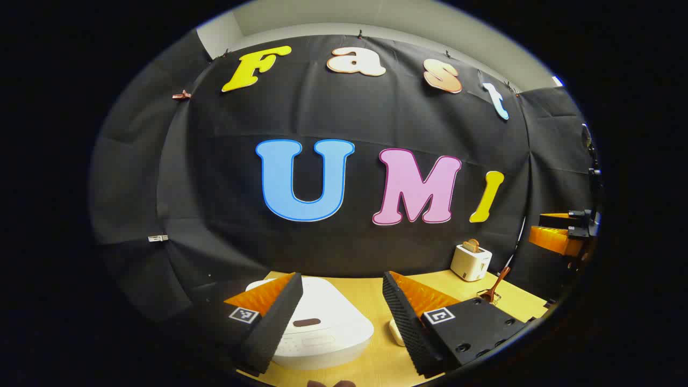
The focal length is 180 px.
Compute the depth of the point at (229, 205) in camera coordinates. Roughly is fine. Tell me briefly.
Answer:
It's roughly 22 in from the lens.
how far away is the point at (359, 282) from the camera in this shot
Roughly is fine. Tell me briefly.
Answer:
Somewhere near 28 in.
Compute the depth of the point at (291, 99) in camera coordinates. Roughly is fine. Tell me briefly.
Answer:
It's 20 in away.
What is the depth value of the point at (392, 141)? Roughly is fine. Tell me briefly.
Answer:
Depth: 21 in.
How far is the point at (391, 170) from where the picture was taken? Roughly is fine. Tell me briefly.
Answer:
22 in, roughly.
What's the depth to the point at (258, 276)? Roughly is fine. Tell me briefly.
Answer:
Roughly 27 in.
